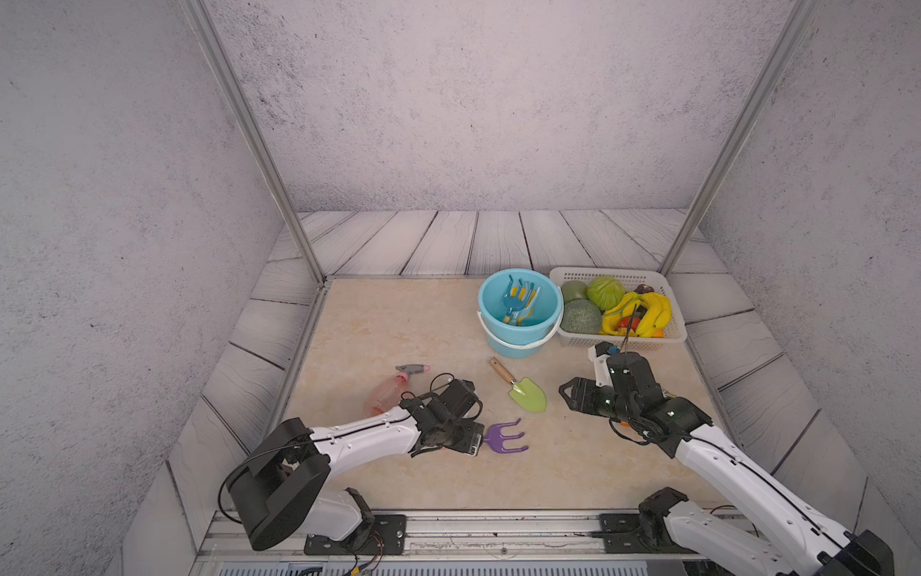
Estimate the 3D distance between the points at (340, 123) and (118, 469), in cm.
80.6
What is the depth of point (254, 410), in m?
0.90
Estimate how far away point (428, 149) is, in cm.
94.2
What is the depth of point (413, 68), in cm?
80.5
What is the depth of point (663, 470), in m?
0.83
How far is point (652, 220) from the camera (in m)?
1.11
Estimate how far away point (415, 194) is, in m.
1.04
